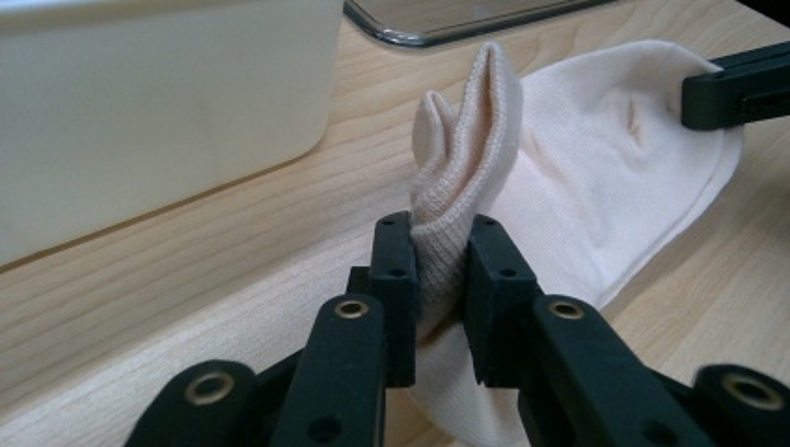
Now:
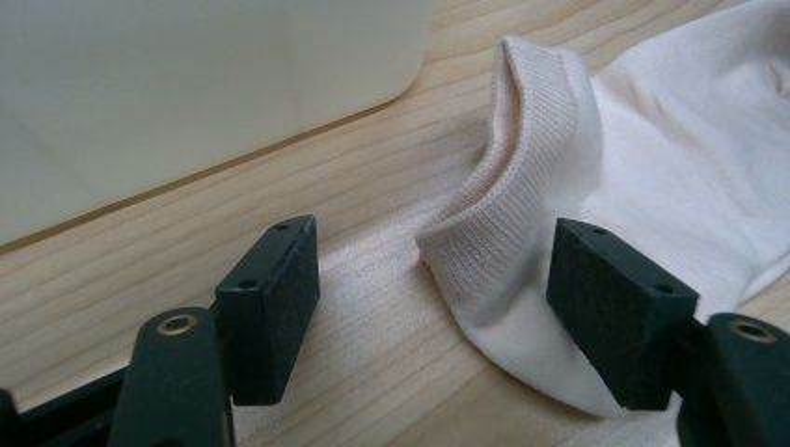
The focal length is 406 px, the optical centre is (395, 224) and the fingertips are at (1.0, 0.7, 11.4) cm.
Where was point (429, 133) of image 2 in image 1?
[334, 182]
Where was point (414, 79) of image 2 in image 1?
[321, 137]
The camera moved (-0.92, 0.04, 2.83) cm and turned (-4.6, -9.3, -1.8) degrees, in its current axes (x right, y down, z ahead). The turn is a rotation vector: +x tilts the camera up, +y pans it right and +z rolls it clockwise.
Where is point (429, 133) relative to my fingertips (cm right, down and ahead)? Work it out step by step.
Match in image 1: (334, 182)
Lens distortion: small
Without the rotation = (334, 182) rotated by (4.6, 9.3, 1.8) degrees = (402, 148)
Parallax in x = 402 - 429 = -27 px
Pixels from centre = 402 - 395 = 7 px
Depth = (focal length * move right - pixels from centre * move ahead) / parallax = (406 * (-0.92) - 7 * 2.83) / (-27) = (-373.52 - 19.81) / (-27) = -393.33 / (-27) = 14.6 cm
Right of the camera = (x - centre x) * depth / focal length = (429 - 395) * 14.6 / 406 = 1.2 cm
Down from the camera = (y - centre y) * depth / focal length = (133 - 224) * 14.6 / 406 = -3.3 cm
From the fingertips = (right, down, depth) - fingertips = (1.2, -3.3, 14.6) - (1.0, 0.7, 11.4) = (0.2, -4.0, 3.2) cm
Would the fingertips close on that exact spot? no
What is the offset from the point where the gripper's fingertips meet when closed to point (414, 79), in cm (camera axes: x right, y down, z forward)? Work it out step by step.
Match in image 1: (321, 137)
Lens distortion: small
Without the rotation = (321, 137) rotated by (4.6, 9.3, 1.8) degrees = (390, 103)
Parallax in x = 390 - 414 = -24 px
Pixels from centre = 390 - 395 = -5 px
Depth = (focal length * move right - pixels from centre * move ahead) / parallax = (406 * (-0.92) - (-5) * 2.83) / (-24) = (-373.52 - (-14.15)) / (-24) = -359.37 / (-24) = 15.0 cm
Right of the camera = (x - centre x) * depth / focal length = (414 - 395) * 15.0 / 406 = 0.7 cm
Down from the camera = (y - centre y) * depth / focal length = (79 - 224) * 15.0 / 406 = -5.4 cm
From the fingertips = (right, down, depth) - fingertips = (0.7, -5.4, 15.0) - (1.0, 0.7, 11.4) = (-0.3, -6.1, 3.6) cm
Would the fingertips close on that exact spot? no
